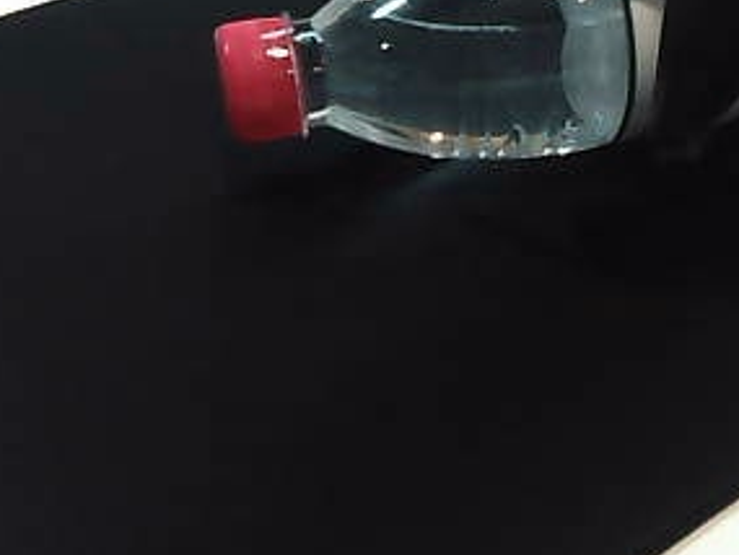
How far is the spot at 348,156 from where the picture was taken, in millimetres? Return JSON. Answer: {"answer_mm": 324}
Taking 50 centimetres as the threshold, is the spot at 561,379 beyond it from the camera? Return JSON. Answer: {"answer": false}
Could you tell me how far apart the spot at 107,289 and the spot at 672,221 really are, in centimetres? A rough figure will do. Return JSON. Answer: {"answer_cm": 14}
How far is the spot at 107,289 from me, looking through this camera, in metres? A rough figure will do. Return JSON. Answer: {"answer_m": 0.29}
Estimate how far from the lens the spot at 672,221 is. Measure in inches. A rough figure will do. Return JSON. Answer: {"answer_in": 12}
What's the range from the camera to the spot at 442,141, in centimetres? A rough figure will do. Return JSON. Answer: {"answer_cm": 29}
